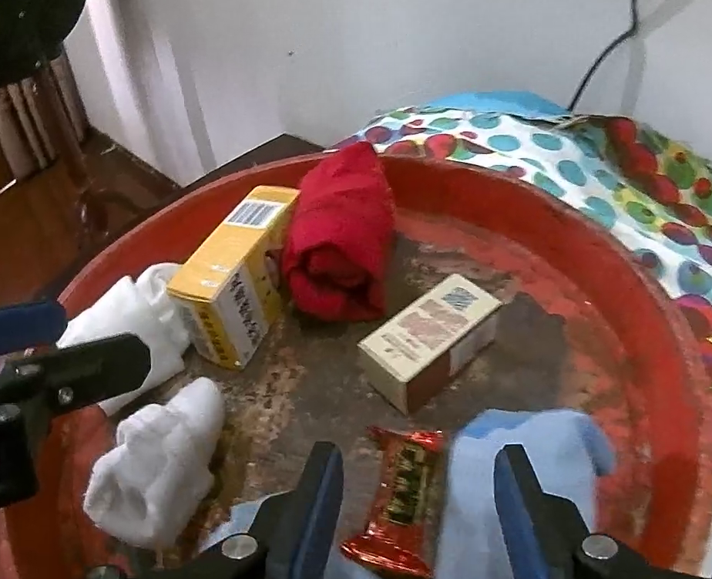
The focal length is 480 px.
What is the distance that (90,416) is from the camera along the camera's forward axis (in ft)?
0.72

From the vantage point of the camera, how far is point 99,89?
165.6 cm

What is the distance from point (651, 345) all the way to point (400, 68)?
0.44 metres

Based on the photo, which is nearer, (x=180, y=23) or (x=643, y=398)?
(x=643, y=398)

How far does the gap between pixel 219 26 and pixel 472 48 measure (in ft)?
1.79

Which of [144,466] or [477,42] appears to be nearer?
[144,466]

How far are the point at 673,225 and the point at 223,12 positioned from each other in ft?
2.55

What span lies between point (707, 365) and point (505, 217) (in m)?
0.14

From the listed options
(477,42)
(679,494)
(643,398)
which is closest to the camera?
(679,494)

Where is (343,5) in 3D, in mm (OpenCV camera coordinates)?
(-27, -354, 514)

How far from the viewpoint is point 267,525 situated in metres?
0.09

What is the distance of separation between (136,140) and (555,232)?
1.72 metres

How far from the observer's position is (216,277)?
0.677ft

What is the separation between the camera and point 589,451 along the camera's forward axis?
13.1 cm

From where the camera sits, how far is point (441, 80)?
479 millimetres

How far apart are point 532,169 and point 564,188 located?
2.5 cm

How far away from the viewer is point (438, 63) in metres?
0.47

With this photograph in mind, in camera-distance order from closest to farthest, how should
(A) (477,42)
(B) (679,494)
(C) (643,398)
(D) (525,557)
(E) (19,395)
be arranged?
(D) (525,557) < (E) (19,395) < (B) (679,494) < (C) (643,398) < (A) (477,42)

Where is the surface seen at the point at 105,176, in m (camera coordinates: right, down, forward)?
(-1.018, -0.468, 1.694)

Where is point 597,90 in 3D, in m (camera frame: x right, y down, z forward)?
(0.204, -0.181, 0.352)

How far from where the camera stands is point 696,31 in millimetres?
253

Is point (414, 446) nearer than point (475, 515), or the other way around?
point (475, 515)

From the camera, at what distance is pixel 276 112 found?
0.77 m
